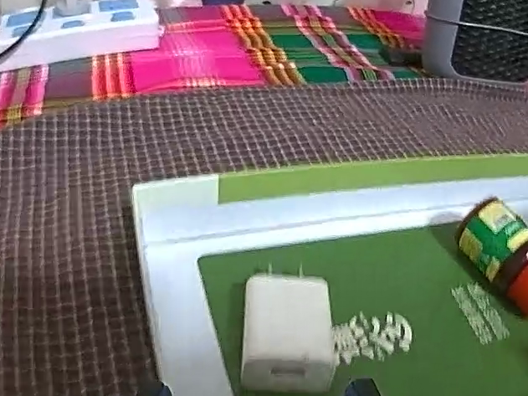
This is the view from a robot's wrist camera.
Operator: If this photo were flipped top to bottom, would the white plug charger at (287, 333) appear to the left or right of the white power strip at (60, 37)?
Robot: right
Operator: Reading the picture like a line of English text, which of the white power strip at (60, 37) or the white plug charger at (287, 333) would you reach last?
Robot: the white plug charger
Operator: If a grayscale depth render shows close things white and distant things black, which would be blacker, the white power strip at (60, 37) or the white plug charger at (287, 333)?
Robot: the white power strip
